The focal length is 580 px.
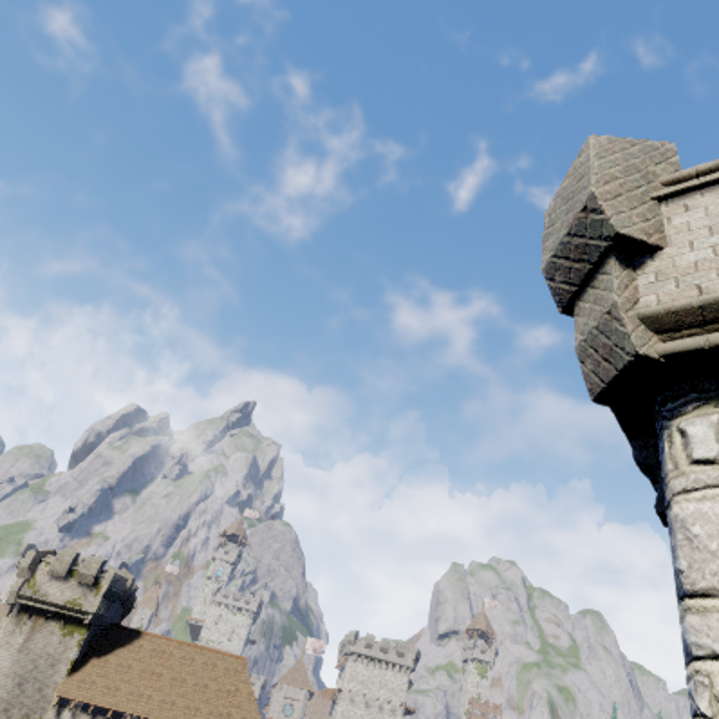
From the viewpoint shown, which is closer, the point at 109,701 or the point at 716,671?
the point at 716,671

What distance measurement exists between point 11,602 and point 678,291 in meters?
55.2

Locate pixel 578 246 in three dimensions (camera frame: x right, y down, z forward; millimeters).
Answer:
(2501, -1306, 6210)

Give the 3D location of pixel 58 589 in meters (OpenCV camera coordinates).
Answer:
(-22.83, 17.33, 49.18)

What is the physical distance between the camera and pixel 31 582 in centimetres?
4916

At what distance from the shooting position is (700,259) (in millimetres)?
5261

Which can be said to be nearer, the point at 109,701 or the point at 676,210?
the point at 676,210

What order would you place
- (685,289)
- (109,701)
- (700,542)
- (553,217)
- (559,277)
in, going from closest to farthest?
(700,542) → (685,289) → (559,277) → (553,217) → (109,701)

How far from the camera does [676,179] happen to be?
613 cm

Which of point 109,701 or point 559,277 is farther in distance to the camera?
point 109,701

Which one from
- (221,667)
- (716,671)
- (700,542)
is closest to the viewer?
(716,671)

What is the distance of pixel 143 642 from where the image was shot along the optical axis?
50882 mm

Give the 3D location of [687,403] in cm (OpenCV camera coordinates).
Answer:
(301, 38, 505)

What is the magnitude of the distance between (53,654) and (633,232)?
53.7m

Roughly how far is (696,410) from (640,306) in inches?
43.1

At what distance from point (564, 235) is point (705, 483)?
3.16m

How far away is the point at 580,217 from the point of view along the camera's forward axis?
6.15 metres

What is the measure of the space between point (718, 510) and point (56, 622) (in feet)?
178

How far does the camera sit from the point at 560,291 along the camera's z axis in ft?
21.7

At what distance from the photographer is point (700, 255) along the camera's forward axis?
5286 millimetres

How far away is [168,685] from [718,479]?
5235 cm

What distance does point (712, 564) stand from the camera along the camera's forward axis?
4.23 meters

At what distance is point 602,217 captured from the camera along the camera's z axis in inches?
227
